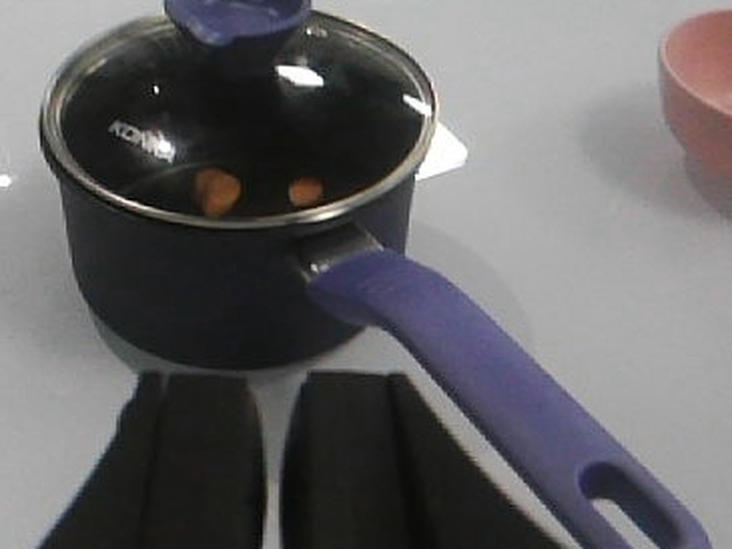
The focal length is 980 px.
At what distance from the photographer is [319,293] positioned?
1.185 feet

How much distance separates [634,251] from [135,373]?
256 millimetres

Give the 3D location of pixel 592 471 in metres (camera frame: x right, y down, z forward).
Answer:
(0.061, 0.053, 0.280)

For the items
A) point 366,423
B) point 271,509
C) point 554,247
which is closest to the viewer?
point 366,423

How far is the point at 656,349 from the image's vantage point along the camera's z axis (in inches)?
18.19

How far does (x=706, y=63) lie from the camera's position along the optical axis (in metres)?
0.579

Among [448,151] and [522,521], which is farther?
[448,151]

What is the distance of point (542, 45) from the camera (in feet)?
2.183

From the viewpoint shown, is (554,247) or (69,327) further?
(554,247)

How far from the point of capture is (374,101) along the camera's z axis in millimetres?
426

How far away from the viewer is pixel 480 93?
2.022 ft

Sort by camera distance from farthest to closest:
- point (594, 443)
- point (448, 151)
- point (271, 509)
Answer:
point (448, 151)
point (271, 509)
point (594, 443)

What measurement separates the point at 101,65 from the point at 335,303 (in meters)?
0.177

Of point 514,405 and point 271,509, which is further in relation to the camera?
point 271,509

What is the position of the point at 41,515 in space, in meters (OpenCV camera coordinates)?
(-0.124, 0.092, 0.373)

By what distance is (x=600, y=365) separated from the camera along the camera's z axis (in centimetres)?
45.2

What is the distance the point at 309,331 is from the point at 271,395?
32 mm

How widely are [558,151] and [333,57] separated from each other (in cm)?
18.2

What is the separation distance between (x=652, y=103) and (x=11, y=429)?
0.423 metres

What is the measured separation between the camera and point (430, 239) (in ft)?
1.663

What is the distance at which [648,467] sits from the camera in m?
0.414

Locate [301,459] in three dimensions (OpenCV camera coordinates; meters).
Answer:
(-0.007, 0.019, 0.100)

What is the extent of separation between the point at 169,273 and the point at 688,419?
0.225 meters
